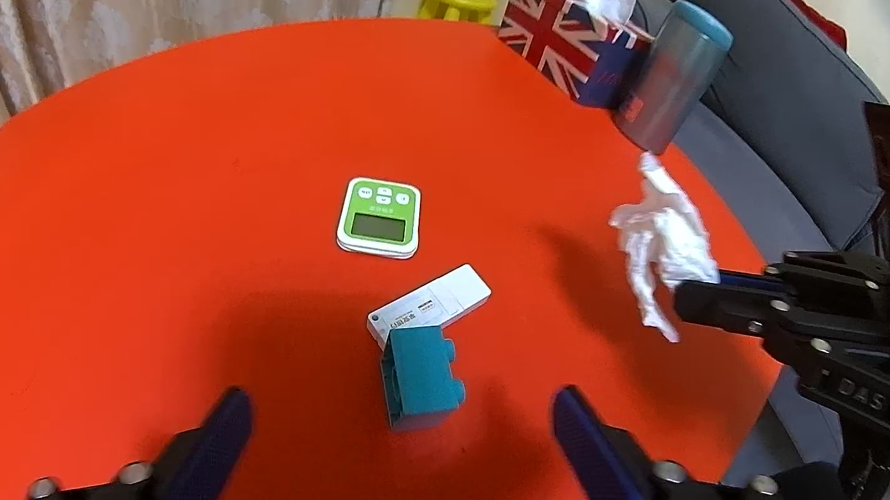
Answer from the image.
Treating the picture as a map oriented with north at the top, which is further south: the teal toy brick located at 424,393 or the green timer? The teal toy brick
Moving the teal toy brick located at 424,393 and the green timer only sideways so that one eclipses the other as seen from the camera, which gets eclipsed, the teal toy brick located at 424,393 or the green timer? The green timer
